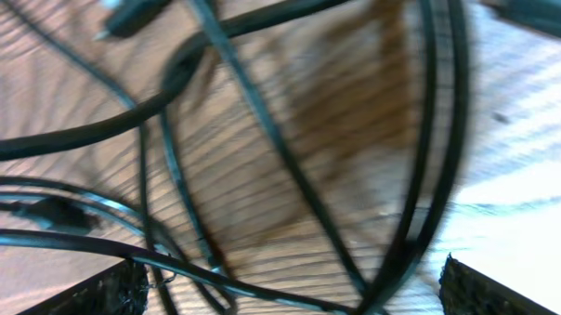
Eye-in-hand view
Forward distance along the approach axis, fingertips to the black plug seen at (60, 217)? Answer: Depth-wise, along the approach, the black plug seen at (60, 217) lies in front of the fingers by 7 cm.
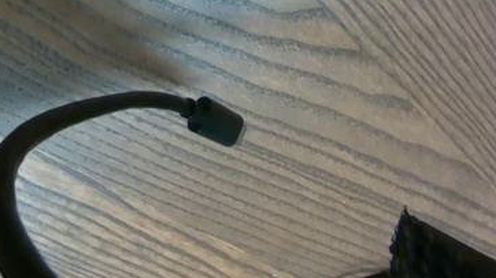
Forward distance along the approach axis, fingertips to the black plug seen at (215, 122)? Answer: Depth-wise, along the approach, the black plug seen at (215, 122) lies in front of the fingers by 10 cm.
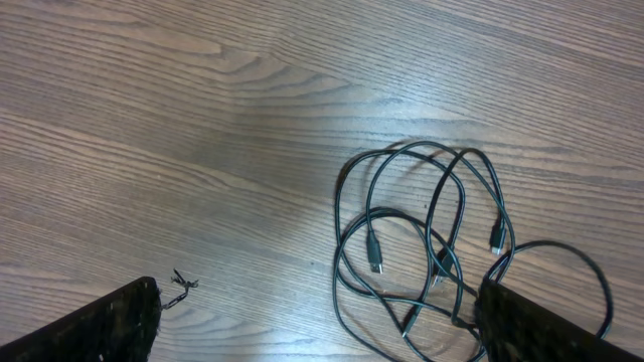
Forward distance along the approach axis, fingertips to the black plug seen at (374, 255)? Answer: Depth-wise, along the approach, the black plug seen at (374, 255) lies in front of the fingers by 21 cm.
